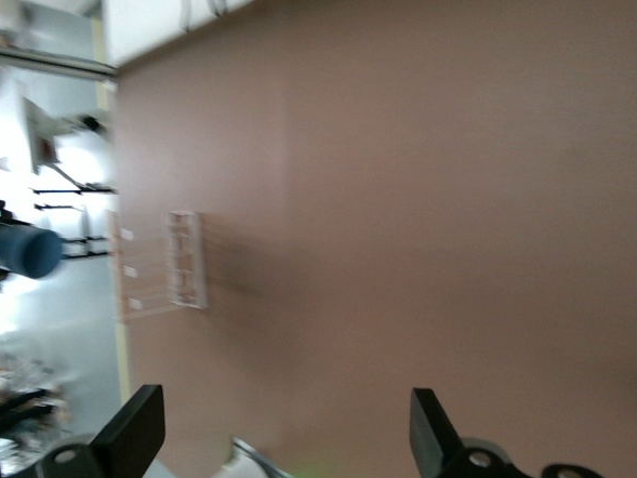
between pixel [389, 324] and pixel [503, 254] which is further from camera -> pixel [389, 324]
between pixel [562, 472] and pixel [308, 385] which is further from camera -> pixel [308, 385]
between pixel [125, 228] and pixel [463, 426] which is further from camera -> pixel [125, 228]
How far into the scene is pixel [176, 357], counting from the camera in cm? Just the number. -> 114.3
